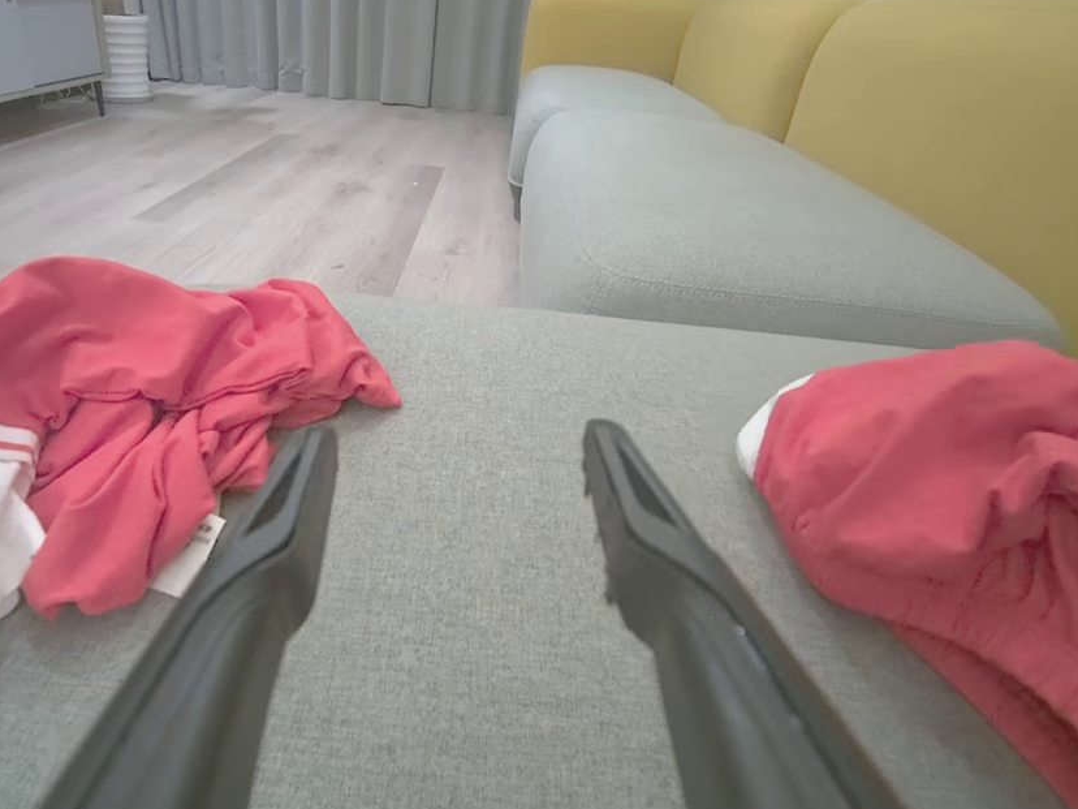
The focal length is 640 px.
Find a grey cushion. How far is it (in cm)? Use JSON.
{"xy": [690, 227], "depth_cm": 72.8}
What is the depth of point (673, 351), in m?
0.420
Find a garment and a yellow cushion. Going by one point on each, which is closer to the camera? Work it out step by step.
Garment: at (1025, 494), depth ≈ 17.5 cm
Yellow cushion: at (759, 29), depth ≈ 170.5 cm
Comparison: 17.5 < 170.5
Answer: garment
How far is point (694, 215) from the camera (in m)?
0.760
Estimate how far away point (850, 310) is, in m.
0.647
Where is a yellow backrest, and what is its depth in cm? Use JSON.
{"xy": [1060, 120], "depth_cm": 75.4}
